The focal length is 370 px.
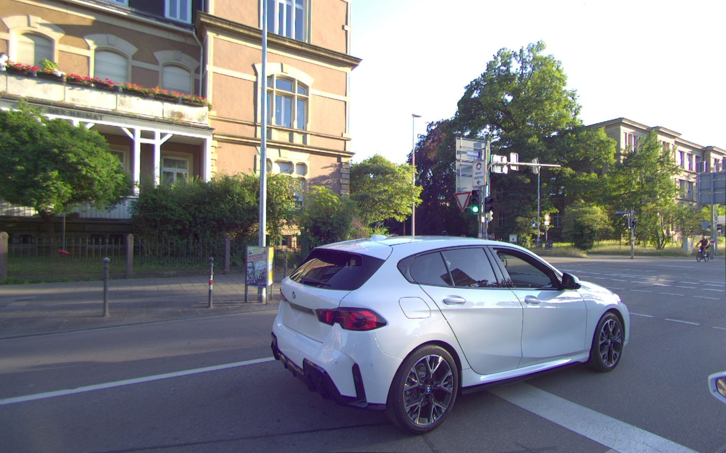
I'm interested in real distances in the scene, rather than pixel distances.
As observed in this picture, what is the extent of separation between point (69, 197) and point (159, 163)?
22.8 ft

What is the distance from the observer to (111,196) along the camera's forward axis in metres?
12.3

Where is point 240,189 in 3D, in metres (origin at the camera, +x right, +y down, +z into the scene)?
(-4.64, -1.43, 13.83)

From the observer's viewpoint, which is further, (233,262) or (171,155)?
(171,155)

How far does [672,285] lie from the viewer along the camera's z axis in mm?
11348

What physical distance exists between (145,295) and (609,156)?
164ft

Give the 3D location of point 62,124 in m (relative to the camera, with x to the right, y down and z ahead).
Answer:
(-9.90, -3.29, 12.14)

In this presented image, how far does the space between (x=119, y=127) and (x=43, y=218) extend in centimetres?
461

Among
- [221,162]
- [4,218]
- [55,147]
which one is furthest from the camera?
[221,162]

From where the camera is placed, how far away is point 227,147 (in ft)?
57.1

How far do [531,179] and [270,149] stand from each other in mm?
40656

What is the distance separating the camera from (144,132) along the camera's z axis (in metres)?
16.2

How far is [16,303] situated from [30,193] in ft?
12.4

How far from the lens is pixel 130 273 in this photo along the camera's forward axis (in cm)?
1145

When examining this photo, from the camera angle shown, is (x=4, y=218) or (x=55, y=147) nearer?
(x=55, y=147)

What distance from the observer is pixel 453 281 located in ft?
11.9

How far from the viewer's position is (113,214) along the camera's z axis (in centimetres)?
1463

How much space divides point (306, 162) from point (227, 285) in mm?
10229

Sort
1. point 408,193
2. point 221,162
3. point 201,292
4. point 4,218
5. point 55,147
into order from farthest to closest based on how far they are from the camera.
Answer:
point 408,193 → point 221,162 → point 4,218 → point 55,147 → point 201,292

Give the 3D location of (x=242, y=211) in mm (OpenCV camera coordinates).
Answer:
(-4611, -622, 13987)

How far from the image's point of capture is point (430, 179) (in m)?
64.6

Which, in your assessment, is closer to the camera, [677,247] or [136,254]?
[136,254]

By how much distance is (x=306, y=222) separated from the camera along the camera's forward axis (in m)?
14.3
